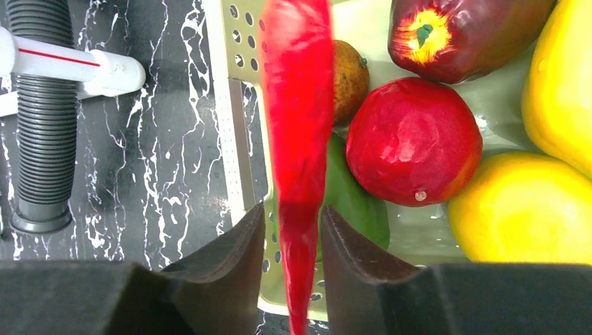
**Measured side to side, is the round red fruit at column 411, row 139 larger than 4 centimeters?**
yes

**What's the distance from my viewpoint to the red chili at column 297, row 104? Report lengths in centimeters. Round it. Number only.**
13

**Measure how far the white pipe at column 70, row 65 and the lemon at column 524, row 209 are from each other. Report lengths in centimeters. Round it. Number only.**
33

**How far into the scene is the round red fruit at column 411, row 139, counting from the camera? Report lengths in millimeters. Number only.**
147

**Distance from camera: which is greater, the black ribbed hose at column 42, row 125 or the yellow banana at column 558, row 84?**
black ribbed hose

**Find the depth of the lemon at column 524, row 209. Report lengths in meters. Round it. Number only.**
0.15

